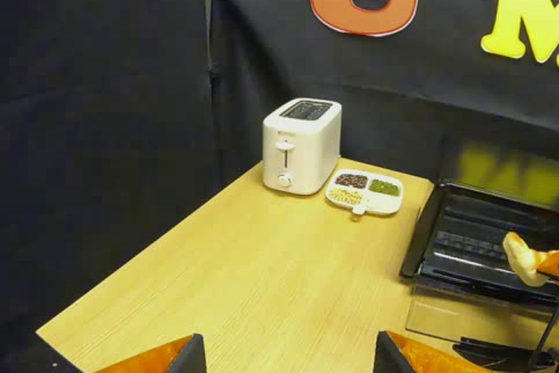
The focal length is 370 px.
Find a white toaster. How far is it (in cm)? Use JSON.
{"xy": [300, 145], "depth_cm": 70.4}
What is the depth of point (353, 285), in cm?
54.0
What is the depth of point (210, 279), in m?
0.51
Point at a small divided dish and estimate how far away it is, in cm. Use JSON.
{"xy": [363, 192], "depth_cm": 77.9}
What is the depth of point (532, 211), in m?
0.42
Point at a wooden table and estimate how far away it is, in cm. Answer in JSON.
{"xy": [259, 305], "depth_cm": 48.2}
